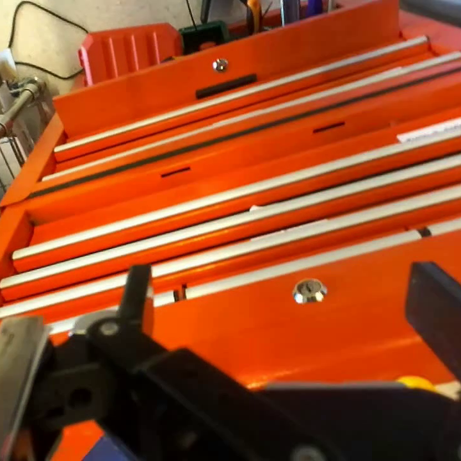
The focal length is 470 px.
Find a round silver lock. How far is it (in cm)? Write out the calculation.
Position in the image: (310, 291)
Edges: (292, 293), (326, 289)
Apparent size = √((326 - 292)² + (293 - 289)²) = 34 px
Actual size ≈ 2.2 cm
Distance from the camera = focal length × actual size / apparent size = 470 × 2.2 / 34 = 30.4 cm
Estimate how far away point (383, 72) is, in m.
0.615
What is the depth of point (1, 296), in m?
0.445
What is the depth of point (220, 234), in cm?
42.4
